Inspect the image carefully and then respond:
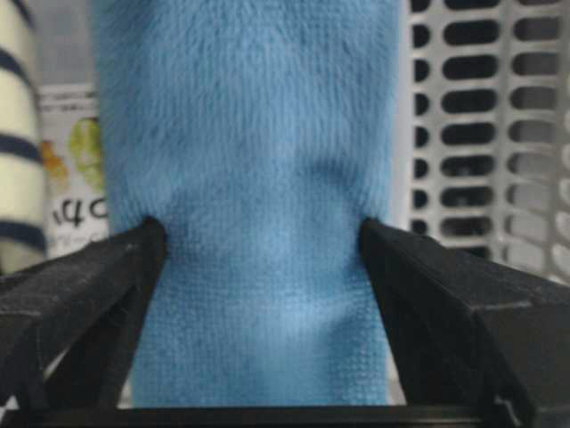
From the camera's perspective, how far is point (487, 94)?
0.768ft

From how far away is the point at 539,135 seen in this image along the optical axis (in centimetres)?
23.4

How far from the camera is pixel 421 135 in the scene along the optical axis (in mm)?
239
